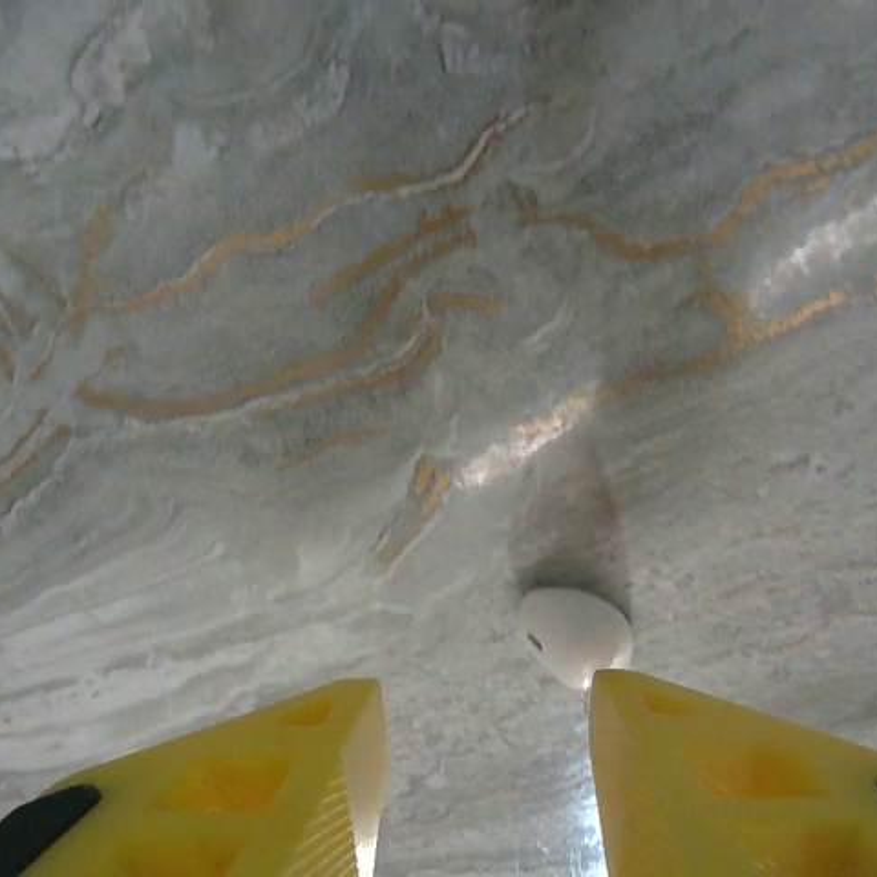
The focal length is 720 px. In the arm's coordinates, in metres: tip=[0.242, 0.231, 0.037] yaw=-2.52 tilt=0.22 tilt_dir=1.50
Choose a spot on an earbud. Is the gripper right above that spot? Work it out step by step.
Earbud: pixel (578, 634)
Going straight down, the gripper lands at: (510, 571)
Error right in the picture: about 0.013 m
Error up in the picture: about -0.007 m
Picture right, in the arm's axes = (cos(yaw), sin(yaw)) = (cos(-2.52), sin(-2.52)) = (-0.813, -0.582)
Picture up, in the arm's axes = (-sin(yaw), cos(yaw)) = (0.582, -0.813)
Move = error right * picture right + error up * picture up = 0.013 * (-0.813, -0.582) + (-0.007) * (0.582, -0.813) = (-0.015, -0.002) m
Goal = tip + move = (0.242, 0.231) + (-0.015, -0.002) = (0.227, 0.229) m
Distance to move = sqrt((-0.015)^2 + (-0.002)^2) = 0.015 m
Lined up (within 0.02 m)? 0.015 < 0.02, so yes
